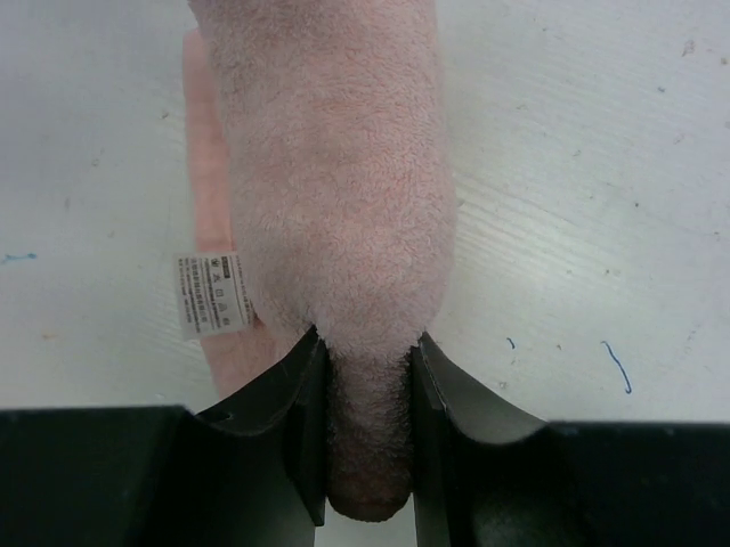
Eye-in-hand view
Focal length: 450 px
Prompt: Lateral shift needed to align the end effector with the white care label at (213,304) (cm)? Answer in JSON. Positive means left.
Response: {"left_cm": 6.0}

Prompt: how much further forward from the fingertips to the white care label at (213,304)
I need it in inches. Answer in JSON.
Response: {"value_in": 0.8}

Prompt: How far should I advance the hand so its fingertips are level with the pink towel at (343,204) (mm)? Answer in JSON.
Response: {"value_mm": 12}

